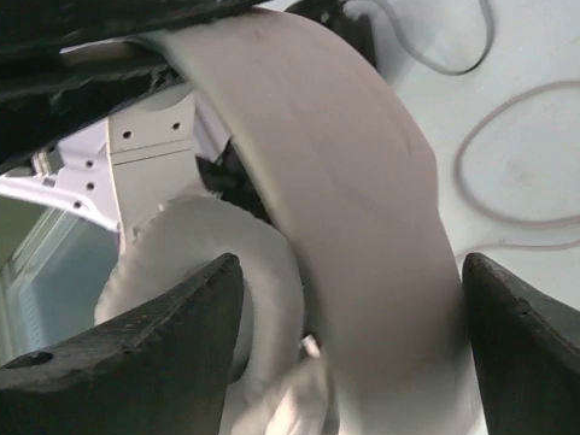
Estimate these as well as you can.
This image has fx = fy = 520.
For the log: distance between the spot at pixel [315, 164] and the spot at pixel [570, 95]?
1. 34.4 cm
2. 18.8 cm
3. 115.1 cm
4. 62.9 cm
1
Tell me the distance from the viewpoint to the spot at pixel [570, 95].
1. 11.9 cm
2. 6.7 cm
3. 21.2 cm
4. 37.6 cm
4
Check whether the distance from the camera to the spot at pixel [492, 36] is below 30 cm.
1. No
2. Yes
1
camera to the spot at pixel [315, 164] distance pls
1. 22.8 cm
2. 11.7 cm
2
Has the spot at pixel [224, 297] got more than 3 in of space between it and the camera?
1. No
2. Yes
2
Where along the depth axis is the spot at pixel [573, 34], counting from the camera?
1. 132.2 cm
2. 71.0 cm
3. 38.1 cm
3
